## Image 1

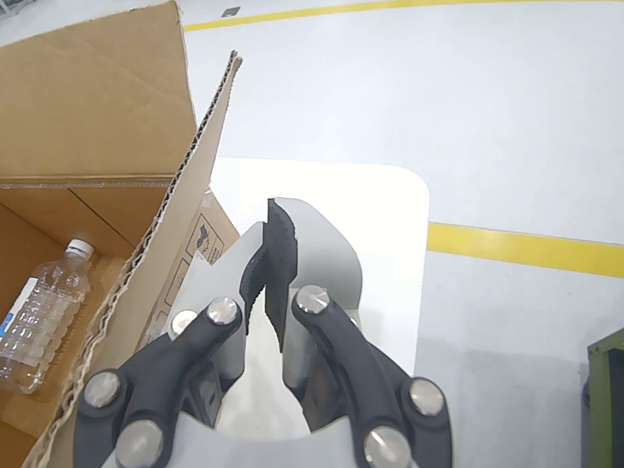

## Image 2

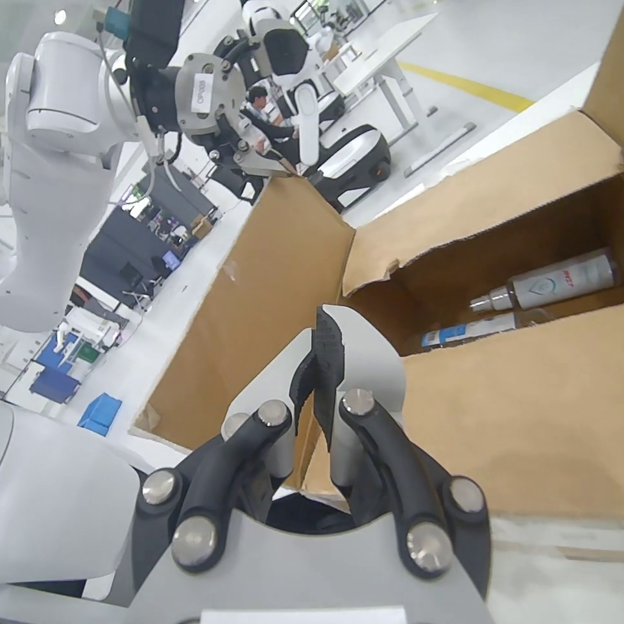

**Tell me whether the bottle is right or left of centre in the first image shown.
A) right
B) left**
B

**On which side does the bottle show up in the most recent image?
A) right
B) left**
A

